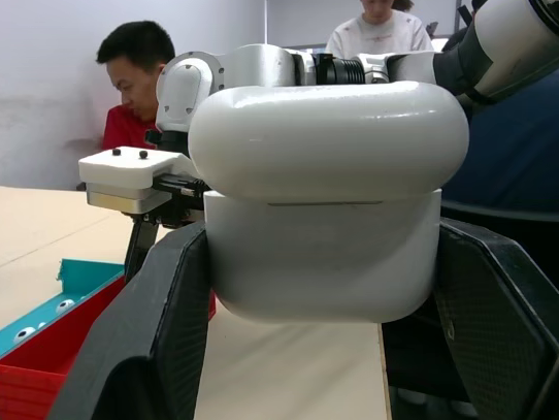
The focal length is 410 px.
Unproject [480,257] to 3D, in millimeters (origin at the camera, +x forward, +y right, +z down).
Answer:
(74, 36, 9)

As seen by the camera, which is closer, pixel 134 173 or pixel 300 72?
pixel 134 173

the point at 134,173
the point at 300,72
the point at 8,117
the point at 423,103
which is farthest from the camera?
the point at 8,117

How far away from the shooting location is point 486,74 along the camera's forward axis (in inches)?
11.74

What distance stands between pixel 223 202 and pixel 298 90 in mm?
28

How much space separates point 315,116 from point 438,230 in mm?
38

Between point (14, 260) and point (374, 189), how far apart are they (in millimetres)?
508

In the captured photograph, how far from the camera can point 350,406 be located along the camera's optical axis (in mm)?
250

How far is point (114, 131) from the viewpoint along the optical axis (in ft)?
3.55

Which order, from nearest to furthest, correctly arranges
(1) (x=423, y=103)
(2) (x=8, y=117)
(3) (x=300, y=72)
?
(1) (x=423, y=103) < (3) (x=300, y=72) < (2) (x=8, y=117)

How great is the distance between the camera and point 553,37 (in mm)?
254

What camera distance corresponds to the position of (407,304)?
8.6cm

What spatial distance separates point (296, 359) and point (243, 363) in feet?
0.12

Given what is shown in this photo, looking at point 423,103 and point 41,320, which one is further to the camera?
point 41,320

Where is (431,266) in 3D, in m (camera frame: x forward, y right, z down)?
(0.088, 0.032, 0.012)

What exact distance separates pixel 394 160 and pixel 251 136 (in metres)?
0.03

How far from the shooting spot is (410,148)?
71mm

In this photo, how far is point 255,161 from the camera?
0.240ft

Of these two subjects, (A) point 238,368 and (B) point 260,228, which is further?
(A) point 238,368

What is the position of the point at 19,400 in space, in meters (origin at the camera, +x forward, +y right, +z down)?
(0.214, -0.138, 0.102)

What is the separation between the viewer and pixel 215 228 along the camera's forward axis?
0.09m

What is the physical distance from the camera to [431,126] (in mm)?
71

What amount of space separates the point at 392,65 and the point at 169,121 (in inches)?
7.41
